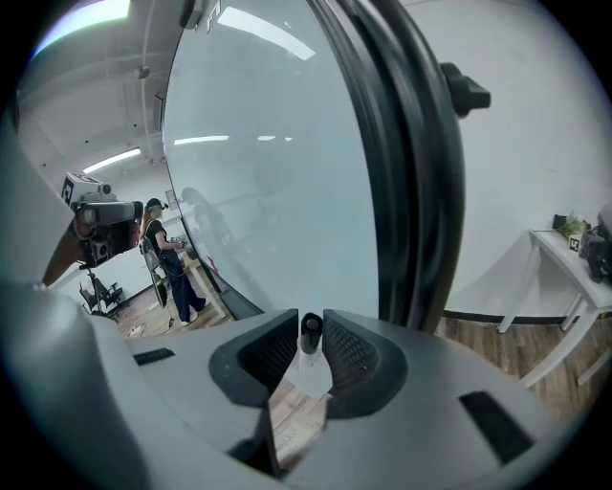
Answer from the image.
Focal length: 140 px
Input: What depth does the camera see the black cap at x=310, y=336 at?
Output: Roughly 9.8 cm.
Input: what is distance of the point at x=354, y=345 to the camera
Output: About 6.2 cm.
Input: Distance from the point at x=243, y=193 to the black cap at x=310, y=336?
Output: Somewhere around 15.7 cm.
